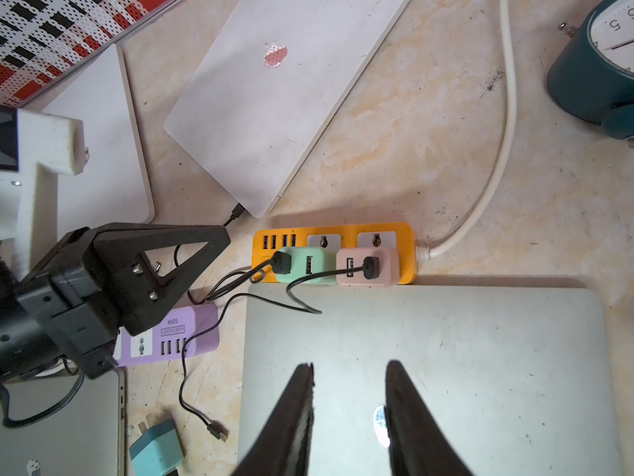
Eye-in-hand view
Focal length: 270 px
**Question:** Which would be closer to the fingertips, the alarm clock or the silver laptop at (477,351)?
**Answer:** silver laptop

**Question:** Check whether the power strip sits less than 30 cm away from the jaw tips. True or false?
**Answer:** true

